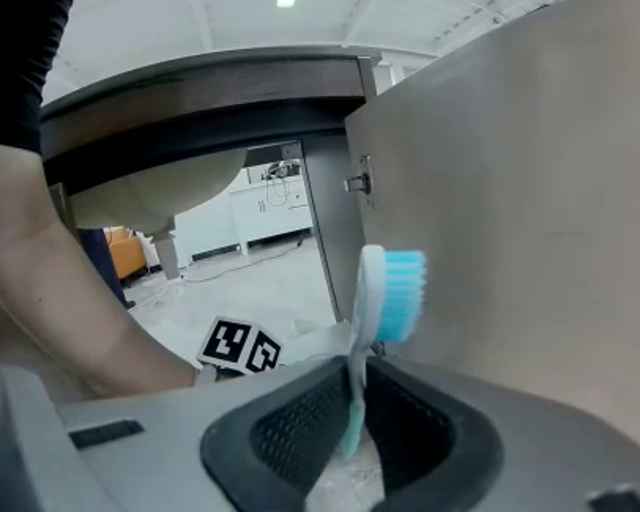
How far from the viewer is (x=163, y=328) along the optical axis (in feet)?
4.841

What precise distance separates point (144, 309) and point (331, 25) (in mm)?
4028

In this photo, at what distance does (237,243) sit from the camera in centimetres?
278.7

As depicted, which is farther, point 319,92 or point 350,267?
point 350,267

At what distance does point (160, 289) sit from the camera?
2.479m

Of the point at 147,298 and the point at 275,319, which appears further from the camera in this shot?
the point at 147,298

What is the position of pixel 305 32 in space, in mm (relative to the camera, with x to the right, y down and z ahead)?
(-330, -3076, 2544)

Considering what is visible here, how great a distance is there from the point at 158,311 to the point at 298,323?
4.586ft

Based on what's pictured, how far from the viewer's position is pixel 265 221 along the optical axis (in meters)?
2.786

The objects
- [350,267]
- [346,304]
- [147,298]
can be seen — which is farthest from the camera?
[147,298]

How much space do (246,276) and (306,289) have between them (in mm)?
828

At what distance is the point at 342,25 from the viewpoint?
2424mm

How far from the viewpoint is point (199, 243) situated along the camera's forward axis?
120.95 inches

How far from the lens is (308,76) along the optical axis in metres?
0.240

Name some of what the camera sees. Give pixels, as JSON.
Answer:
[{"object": "teal toothbrush", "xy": [375, 319]}]

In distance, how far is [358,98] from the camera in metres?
0.261

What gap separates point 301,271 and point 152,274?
2338 millimetres

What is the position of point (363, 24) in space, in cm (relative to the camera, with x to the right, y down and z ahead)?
(48.2, -327.0, 246.4)
